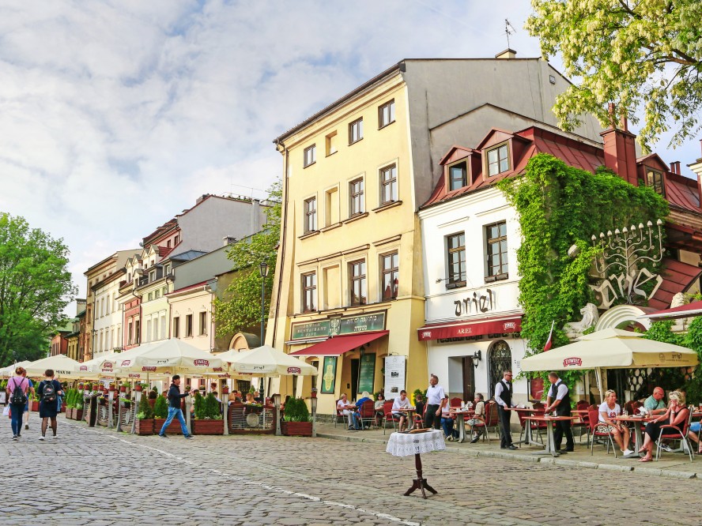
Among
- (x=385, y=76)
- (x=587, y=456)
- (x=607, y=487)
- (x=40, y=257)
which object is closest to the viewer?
(x=607, y=487)

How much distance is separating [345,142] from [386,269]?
631 centimetres

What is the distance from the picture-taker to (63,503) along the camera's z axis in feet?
26.7

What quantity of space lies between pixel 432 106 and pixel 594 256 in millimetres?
9991

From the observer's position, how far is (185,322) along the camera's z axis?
1744 inches

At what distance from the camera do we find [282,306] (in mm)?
32599

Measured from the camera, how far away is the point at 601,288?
20014mm

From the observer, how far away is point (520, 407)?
17.2 meters

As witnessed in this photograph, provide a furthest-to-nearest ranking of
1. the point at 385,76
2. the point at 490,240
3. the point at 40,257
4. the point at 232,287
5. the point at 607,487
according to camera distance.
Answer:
the point at 40,257
the point at 232,287
the point at 385,76
the point at 490,240
the point at 607,487

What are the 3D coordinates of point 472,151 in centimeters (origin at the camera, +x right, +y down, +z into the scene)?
(417, -385, 2491)

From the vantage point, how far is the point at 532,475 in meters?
12.0

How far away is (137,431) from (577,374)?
12.2m

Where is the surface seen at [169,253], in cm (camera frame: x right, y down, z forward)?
(-1272, -69, 5064)

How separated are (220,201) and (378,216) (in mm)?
26824

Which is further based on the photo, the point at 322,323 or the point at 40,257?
the point at 40,257

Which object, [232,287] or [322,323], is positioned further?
[232,287]

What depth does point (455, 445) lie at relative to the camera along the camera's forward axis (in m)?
17.9

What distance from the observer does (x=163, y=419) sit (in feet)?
67.3

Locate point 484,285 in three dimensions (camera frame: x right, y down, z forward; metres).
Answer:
(4.28, 0.72, 23.29)

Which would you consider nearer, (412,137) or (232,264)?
(412,137)

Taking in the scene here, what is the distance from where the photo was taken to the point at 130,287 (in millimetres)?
55573

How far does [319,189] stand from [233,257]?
31.0 ft

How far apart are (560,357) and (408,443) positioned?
732cm
